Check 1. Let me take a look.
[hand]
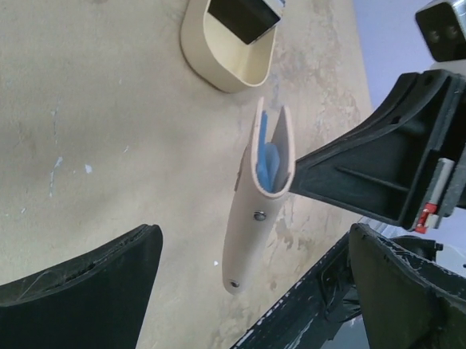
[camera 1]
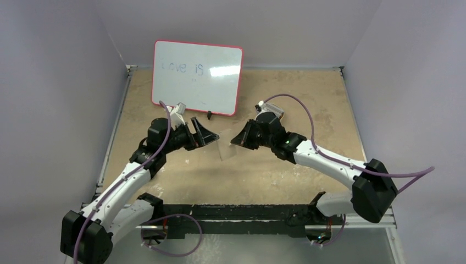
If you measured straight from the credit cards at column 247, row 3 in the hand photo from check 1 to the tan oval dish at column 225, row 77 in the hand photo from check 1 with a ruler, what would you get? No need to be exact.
Approx. 9 centimeters.
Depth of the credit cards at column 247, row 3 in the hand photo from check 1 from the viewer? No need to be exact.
Approx. 37 centimeters.
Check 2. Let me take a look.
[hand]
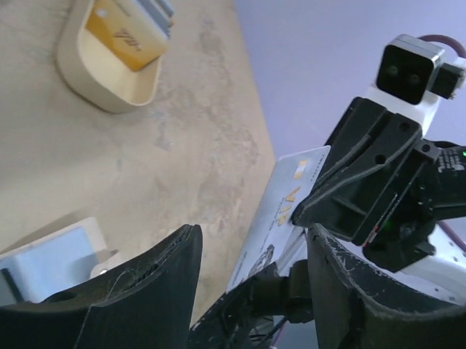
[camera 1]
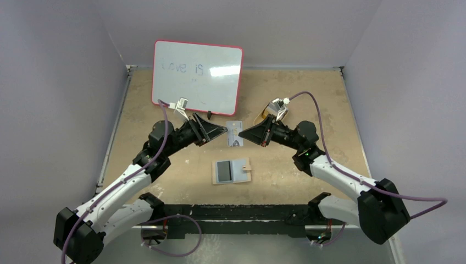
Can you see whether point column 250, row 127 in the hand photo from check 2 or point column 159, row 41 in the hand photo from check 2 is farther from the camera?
Point column 250, row 127 in the hand photo from check 2.
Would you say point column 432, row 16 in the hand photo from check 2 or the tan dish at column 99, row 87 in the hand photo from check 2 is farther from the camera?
Point column 432, row 16 in the hand photo from check 2.
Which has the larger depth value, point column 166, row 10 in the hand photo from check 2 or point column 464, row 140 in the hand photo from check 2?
Point column 464, row 140 in the hand photo from check 2.
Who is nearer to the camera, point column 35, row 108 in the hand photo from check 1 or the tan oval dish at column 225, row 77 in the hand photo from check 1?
Point column 35, row 108 in the hand photo from check 1.
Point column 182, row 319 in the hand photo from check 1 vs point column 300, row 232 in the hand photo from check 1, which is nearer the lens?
Point column 182, row 319 in the hand photo from check 1.
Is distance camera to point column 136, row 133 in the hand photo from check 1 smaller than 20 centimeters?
No.
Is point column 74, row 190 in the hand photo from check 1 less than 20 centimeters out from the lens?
No.
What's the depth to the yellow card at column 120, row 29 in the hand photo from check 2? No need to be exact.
Approx. 41 centimeters.
